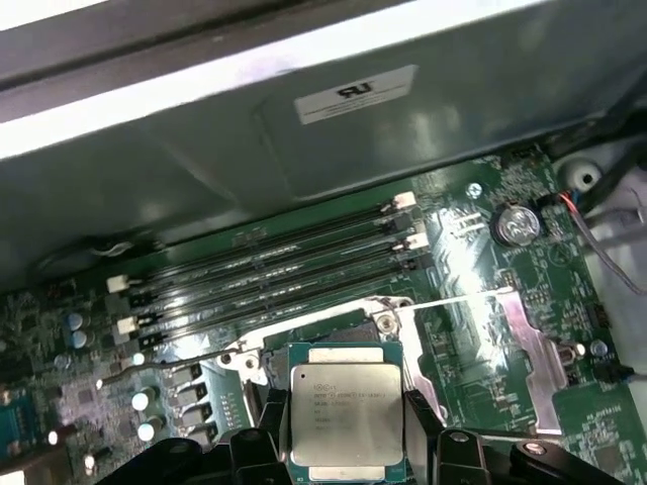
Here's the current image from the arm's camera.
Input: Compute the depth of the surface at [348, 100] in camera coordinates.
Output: approximately 10.3 cm
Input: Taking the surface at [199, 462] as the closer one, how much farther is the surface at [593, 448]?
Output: approximately 9.8 cm
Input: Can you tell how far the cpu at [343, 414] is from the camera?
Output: approximately 14.6 cm
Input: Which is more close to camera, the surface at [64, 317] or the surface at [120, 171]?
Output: the surface at [120, 171]
